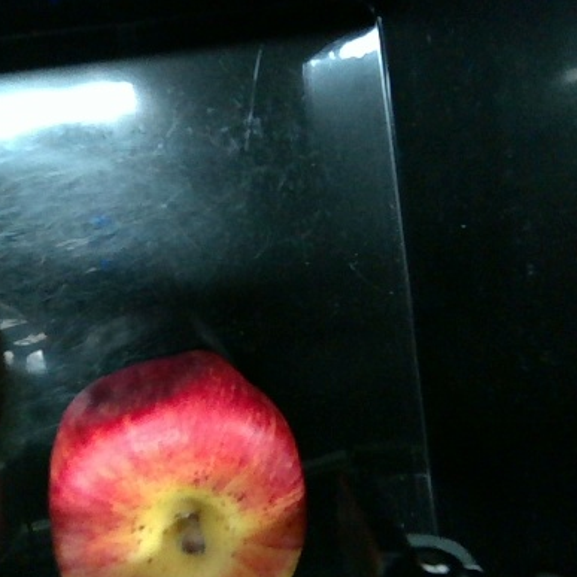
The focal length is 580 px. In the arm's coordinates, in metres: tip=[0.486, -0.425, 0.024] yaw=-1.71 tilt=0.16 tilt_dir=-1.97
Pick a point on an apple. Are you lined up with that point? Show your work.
Apple: pixel (178, 488)
Where the gripper would land: (174, 484)
Gap right in the picture ≈ -0.001 m
Gap up in the picture ≈ 0.016 m
Picture right, in the arm's axes = (cos(yaw), sin(yaw)) = (cos(-1.71), sin(-1.71)) = (-0.139, -0.990)
Picture up, in the arm's axes = (-sin(yaw), cos(yaw)) = (0.990, -0.139)
Move = gap right × picture right + gap up × picture up = -0.001 × (-0.139, -0.990) + 0.016 × (0.990, -0.139) = (0.016, -0.001) m
Target = tip + move = (0.486, -0.425) + (0.016, -0.001) = (0.502, -0.426) m
Length of the move = √(0.016² + (-0.001)²) = 0.016 m
Lined up (within 0.02 m)? 0.016 < 0.02, so yes
